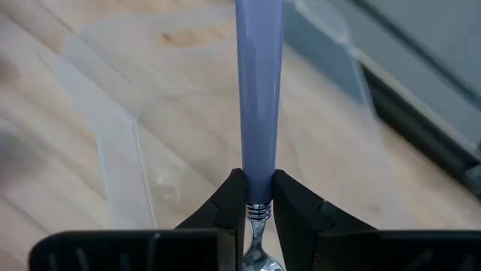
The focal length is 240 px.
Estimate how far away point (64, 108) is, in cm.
18.1
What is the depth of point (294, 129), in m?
0.205
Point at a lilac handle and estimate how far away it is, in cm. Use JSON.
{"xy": [258, 12], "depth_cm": 7.3}
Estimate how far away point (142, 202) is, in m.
0.178
